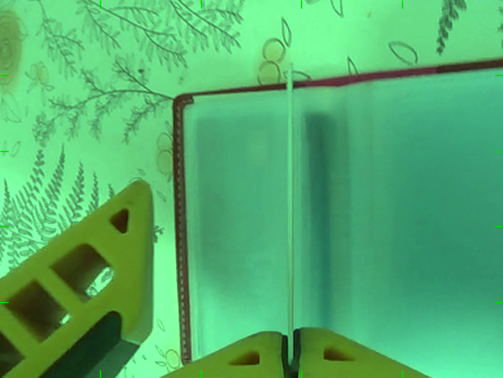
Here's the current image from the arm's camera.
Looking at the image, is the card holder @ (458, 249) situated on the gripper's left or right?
right
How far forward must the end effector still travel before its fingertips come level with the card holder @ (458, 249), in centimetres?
approx. 3.7 cm
